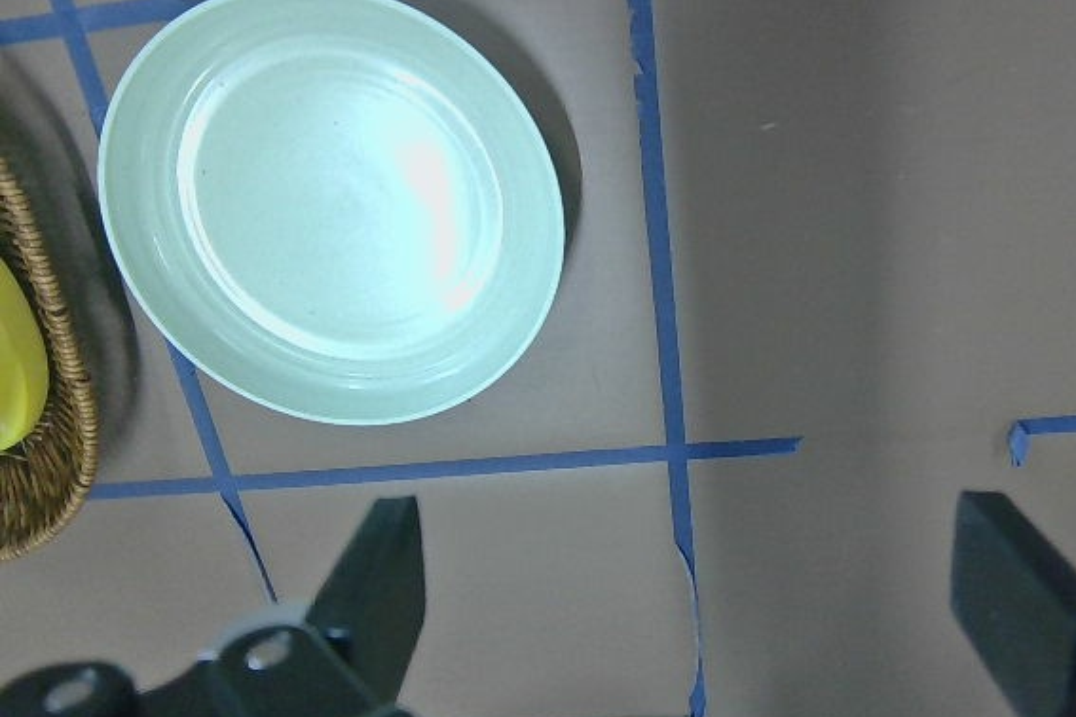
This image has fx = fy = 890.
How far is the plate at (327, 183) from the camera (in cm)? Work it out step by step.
Real size ≈ 19.4 cm
Edge pixels: (161, 33), (500, 372)
Size in the image = √((500 - 161)² + (372 - 33)²) = 479 px
Depth = focal length · real size / size in the image = 890 · 19.4 / 479 = 36.0 cm
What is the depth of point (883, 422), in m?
0.44
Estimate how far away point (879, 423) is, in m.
0.44
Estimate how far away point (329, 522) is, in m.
0.47
